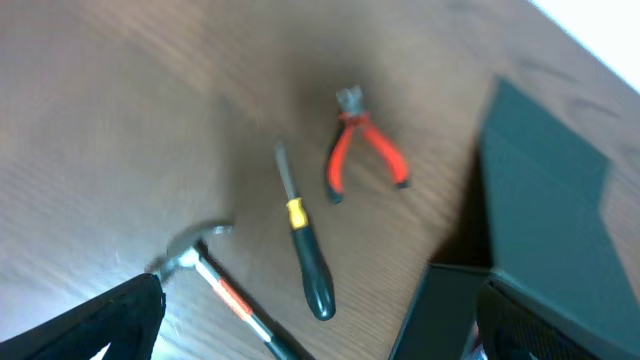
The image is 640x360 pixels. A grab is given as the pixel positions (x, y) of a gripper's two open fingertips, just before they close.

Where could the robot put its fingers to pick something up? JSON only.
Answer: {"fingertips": [[277, 268], [340, 247]]}

